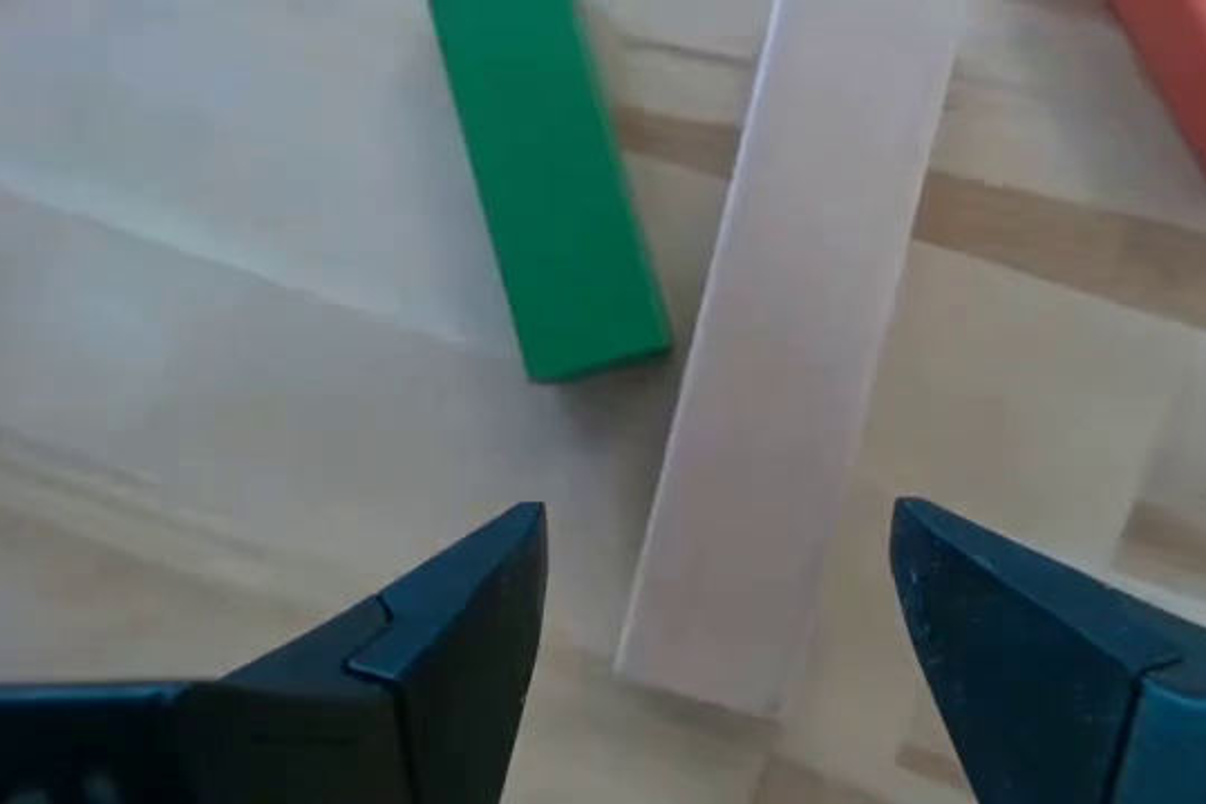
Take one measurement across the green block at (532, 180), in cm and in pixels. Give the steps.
Real size ≈ 2.5 cm
Edge pixels: (479, 195), (622, 157)
Apparent size = sqrt((622 - 479)^2 + (195 - 157)^2) = 148 px
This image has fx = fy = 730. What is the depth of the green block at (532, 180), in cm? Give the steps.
Distance = focal length * real size / apparent size = 730 * 2.5 / 148 = 12.3 cm
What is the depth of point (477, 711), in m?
0.077
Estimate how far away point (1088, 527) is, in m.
0.126
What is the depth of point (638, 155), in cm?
13.3
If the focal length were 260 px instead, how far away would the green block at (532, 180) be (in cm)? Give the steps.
Distance = focal length * real size / apparent size = 260 * 2.5 / 148 = 4.4 cm
